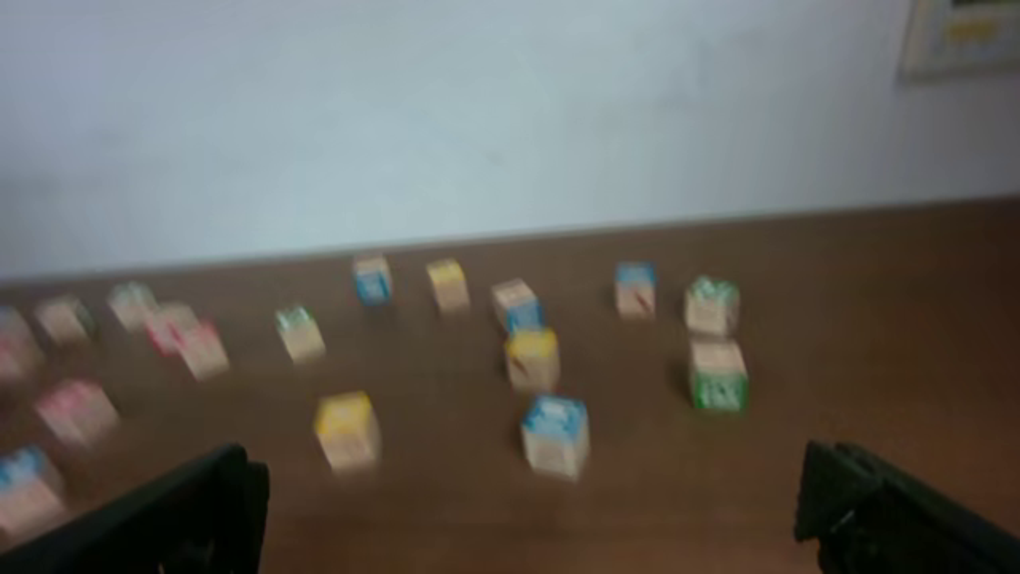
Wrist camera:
Question: Would shifting the blue-faced cube at <373, 281> to the right, in the camera's view, reduce its clearance from the wooden cube at <533, 348>?
A: yes
B: no
Answer: A

Question: To crop the wooden cube at <533, 348> out of this picture while leaving the blue-faced cube at <373, 281> in, which edge, right or left, should the crop come from?
A: right
B: left
Answer: A

